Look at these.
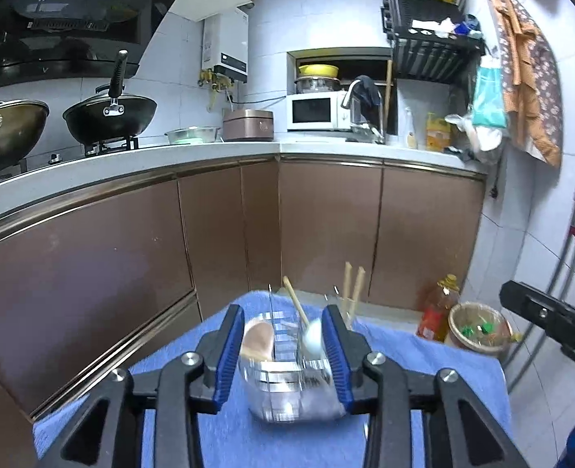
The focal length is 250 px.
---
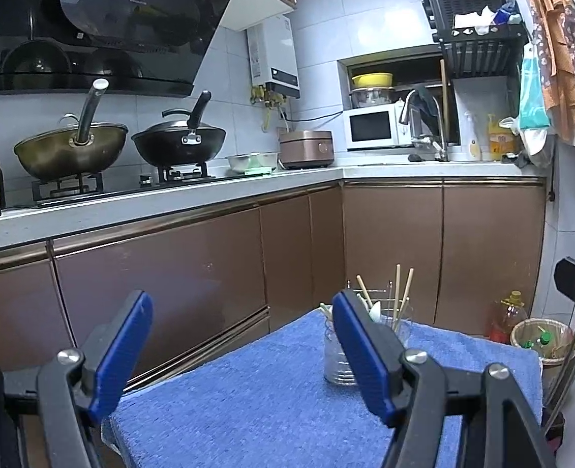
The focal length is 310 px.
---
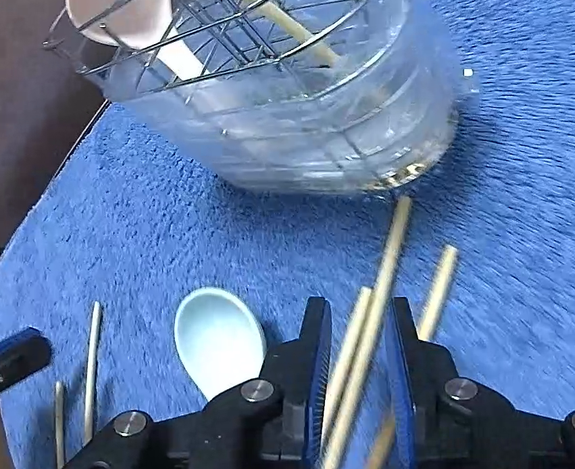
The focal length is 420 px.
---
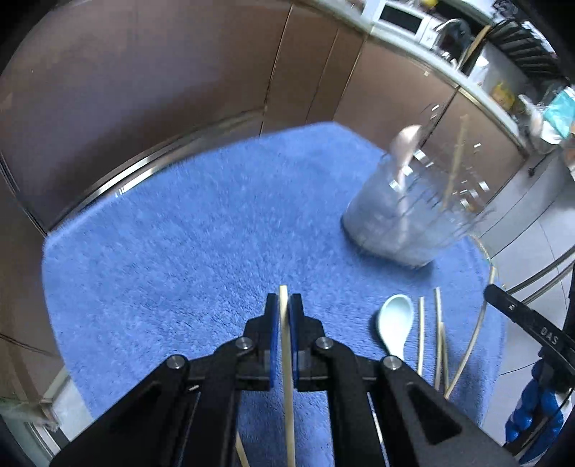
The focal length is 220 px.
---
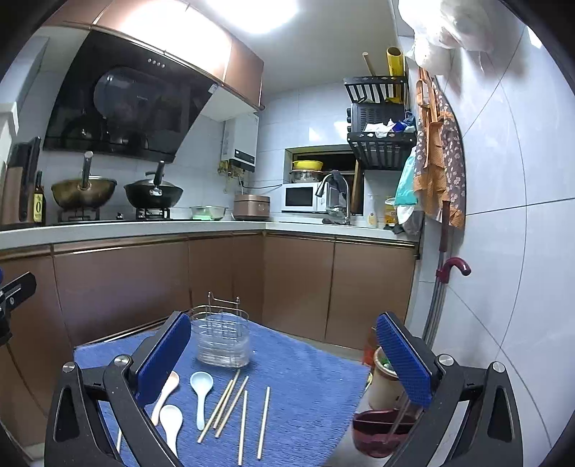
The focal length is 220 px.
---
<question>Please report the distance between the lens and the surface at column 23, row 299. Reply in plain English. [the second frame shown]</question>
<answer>About 36.1 cm.</answer>
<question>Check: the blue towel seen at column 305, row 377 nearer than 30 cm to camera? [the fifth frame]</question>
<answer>no</answer>
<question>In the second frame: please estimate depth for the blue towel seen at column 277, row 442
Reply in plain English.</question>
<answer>That's 37.8 cm.</answer>
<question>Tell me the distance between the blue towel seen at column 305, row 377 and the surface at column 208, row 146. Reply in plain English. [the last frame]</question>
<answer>Roughly 170.8 cm.</answer>
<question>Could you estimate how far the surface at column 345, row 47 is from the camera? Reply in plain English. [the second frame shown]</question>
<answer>Roughly 169.8 cm from the viewpoint.</answer>
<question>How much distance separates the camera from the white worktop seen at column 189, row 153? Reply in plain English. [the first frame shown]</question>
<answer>Somewhere near 56.5 cm.</answer>
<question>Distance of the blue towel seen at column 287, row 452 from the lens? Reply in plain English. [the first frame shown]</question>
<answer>Roughly 21.8 cm from the viewpoint.</answer>
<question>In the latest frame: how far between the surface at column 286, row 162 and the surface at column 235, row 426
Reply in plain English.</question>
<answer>Close to 197.9 cm.</answer>
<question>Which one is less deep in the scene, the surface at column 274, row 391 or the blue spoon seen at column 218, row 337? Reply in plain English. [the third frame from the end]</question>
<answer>The surface at column 274, row 391 is nearer.</answer>
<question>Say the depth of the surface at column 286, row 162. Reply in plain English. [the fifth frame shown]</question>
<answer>I'd say 192.3 cm.</answer>
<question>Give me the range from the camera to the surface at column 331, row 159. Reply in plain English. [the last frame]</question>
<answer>About 185.7 cm.</answer>
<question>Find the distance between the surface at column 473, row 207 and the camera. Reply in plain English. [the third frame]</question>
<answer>It's 17.1 cm away.</answer>
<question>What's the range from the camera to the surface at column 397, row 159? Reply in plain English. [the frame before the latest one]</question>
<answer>Somewhere near 17.1 cm.</answer>
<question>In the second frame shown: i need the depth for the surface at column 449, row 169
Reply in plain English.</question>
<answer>Approximately 108.9 cm.</answer>
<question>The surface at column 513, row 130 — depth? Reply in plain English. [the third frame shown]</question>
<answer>Looks like 17.4 cm.</answer>
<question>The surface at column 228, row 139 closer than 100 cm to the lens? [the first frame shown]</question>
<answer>no</answer>
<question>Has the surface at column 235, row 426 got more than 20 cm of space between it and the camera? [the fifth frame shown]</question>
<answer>yes</answer>
